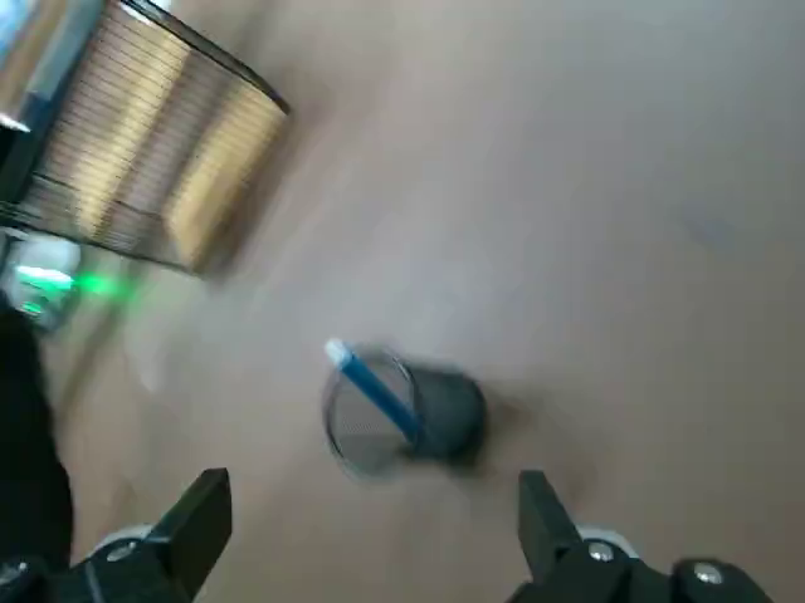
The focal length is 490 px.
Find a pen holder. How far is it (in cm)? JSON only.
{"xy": [428, 415], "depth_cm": 35.5}
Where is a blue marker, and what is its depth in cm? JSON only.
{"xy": [379, 390], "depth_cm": 33.3}
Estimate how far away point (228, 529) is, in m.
0.137
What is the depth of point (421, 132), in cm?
48.9
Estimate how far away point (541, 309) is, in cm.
37.5
